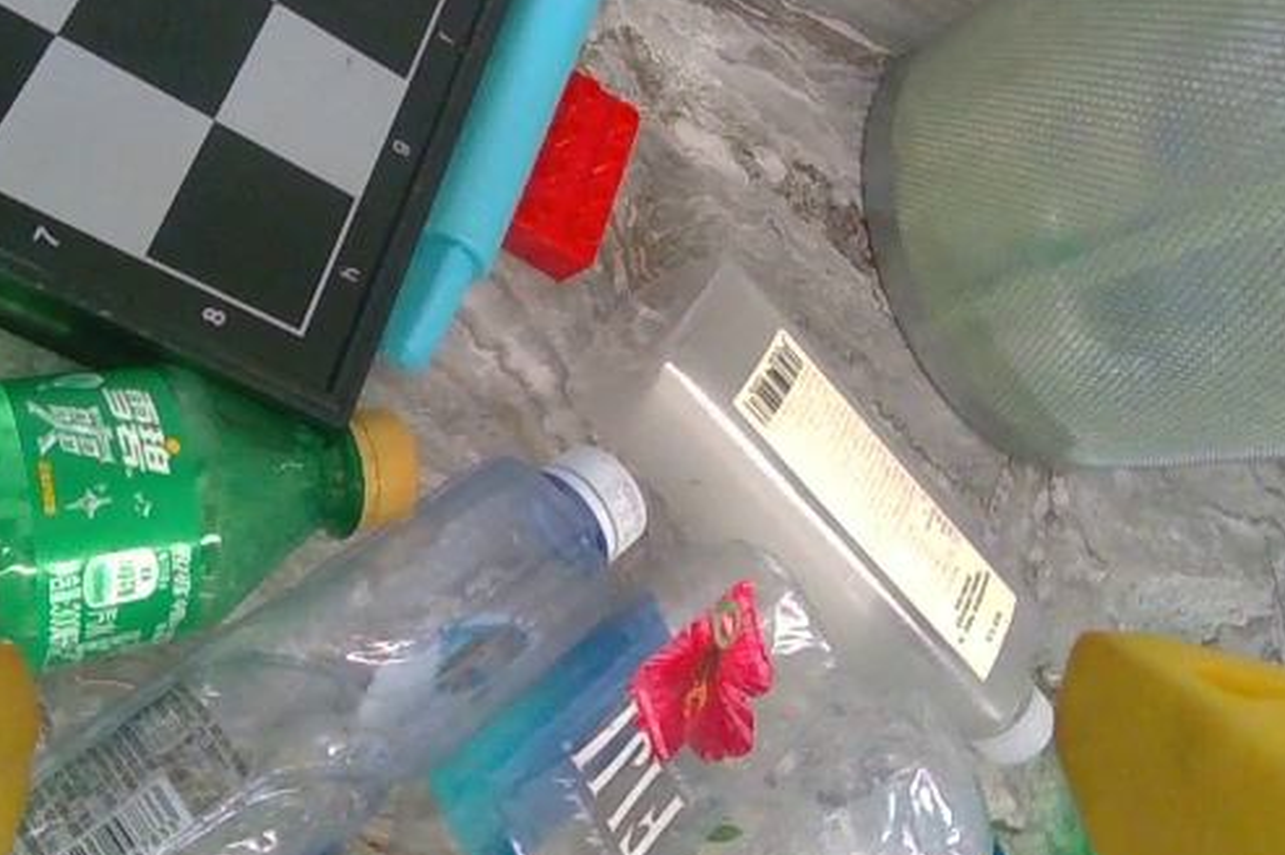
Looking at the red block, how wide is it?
1.1 inches.

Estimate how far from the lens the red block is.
12.7 inches.

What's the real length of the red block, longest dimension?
2.6 inches.

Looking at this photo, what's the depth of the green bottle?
7.6 inches.

